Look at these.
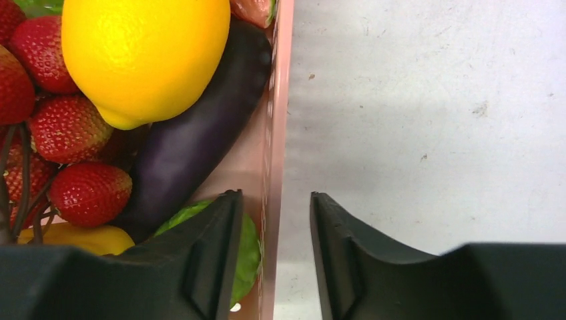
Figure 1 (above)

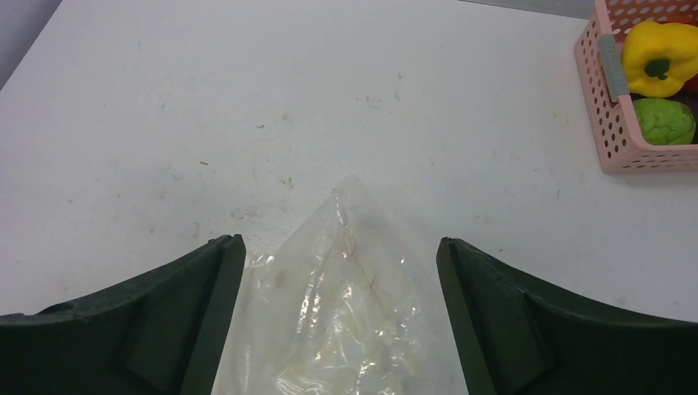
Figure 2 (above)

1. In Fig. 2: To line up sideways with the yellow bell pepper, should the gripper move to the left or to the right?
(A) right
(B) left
A
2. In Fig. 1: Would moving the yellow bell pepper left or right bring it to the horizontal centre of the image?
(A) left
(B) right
B
